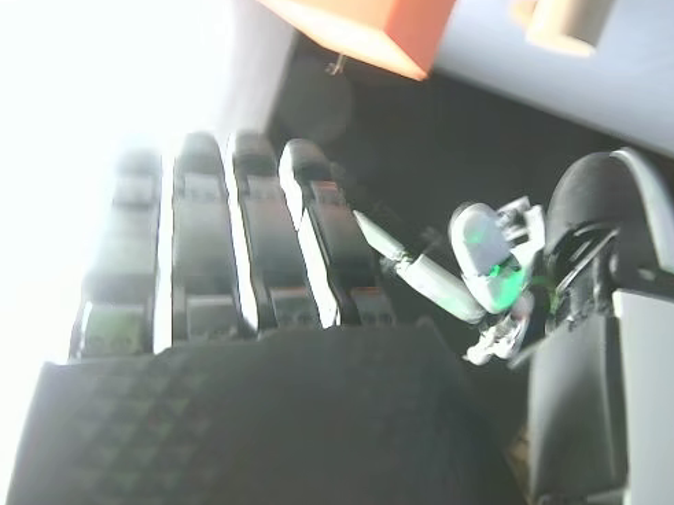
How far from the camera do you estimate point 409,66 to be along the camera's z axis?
0.347 m

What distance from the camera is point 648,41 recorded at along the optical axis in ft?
1.086

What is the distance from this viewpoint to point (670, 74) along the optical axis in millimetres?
368

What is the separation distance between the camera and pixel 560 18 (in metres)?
0.217

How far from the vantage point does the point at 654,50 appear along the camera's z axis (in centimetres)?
34.0
